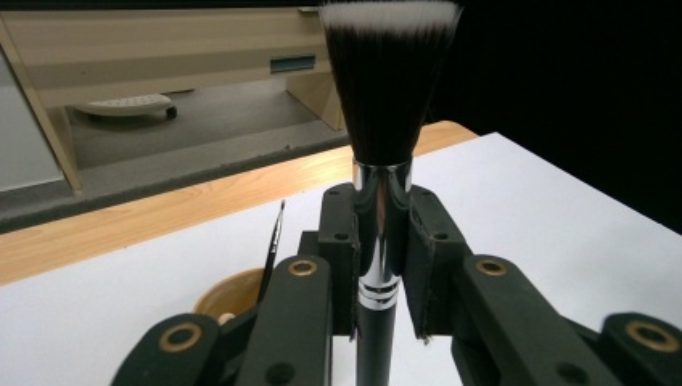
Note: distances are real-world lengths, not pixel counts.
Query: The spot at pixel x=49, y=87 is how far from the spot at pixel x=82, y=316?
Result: 1147 mm
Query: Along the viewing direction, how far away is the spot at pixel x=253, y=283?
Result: 245 mm
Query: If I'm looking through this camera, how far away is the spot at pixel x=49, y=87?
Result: 1081 mm
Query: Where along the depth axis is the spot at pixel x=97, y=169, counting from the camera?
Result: 1386 mm
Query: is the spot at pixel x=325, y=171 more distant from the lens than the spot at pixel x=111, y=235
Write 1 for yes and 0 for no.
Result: 1
